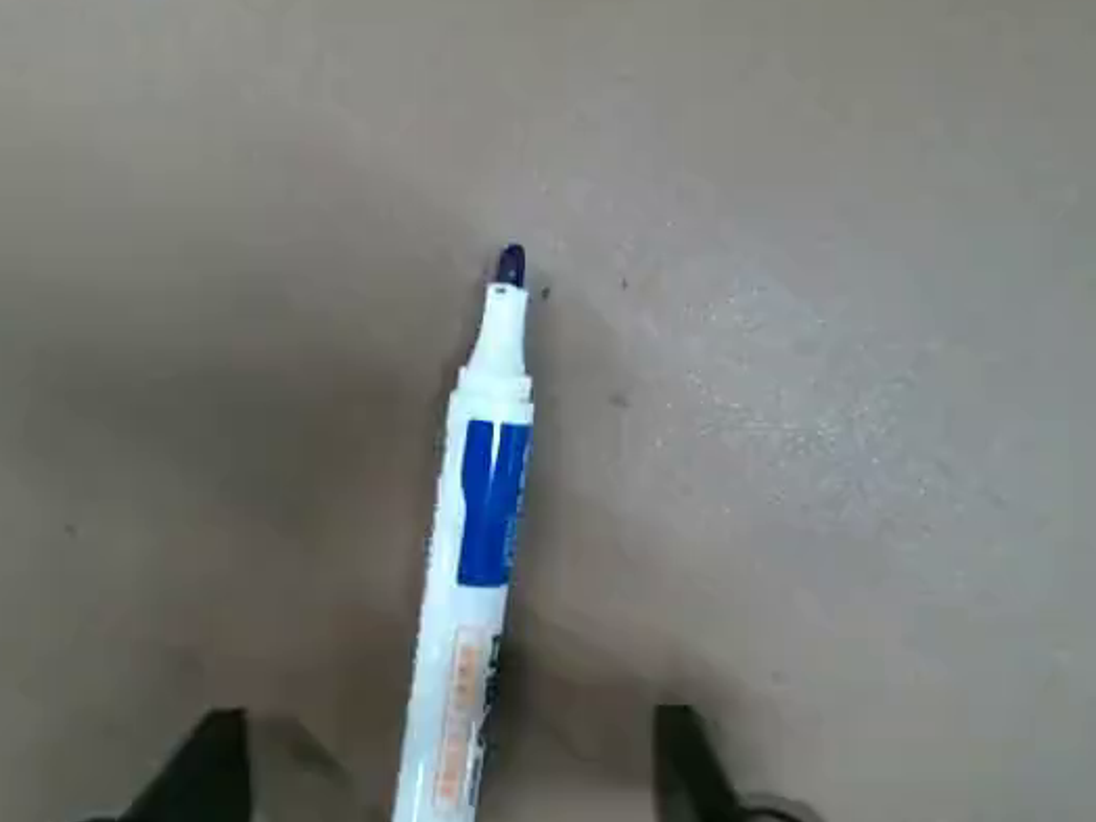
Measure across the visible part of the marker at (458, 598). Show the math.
Real size ≈ 1.5 cm
Edge pixels: (422, 593), (507, 605)
Size in the image = √((507 − 422)² + (605 − 593)²) = 86 px
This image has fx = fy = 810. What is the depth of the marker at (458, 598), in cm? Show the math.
Depth = focal length × real size ÷ size in the image = 810 × 1.5 ÷ 86 = 14.1 cm
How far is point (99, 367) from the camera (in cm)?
14.8
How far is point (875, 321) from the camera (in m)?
0.14
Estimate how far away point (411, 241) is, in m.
0.14
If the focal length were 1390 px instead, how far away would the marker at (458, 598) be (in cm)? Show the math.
Depth = focal length × real size ÷ size in the image = 1390 × 1.5 ÷ 86 = 24.2 cm
